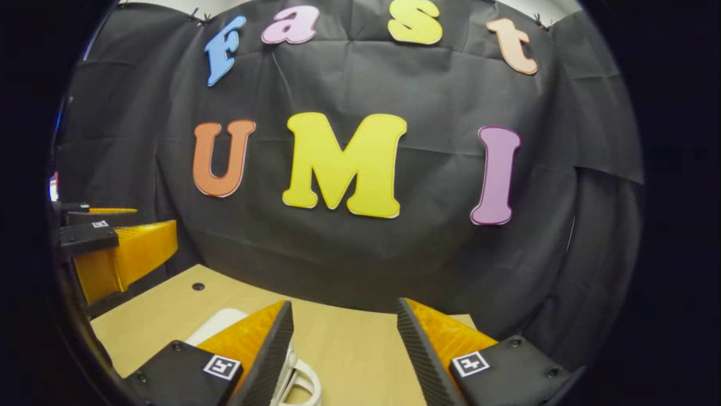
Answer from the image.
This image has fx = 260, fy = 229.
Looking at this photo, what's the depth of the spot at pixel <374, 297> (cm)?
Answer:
79.9
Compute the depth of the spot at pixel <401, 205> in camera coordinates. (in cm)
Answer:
72.6
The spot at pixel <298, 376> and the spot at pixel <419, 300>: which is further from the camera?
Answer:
spot at pixel <419, 300>
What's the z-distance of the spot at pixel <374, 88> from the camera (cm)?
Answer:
71.2
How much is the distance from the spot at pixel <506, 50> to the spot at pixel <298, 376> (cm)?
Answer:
125.1
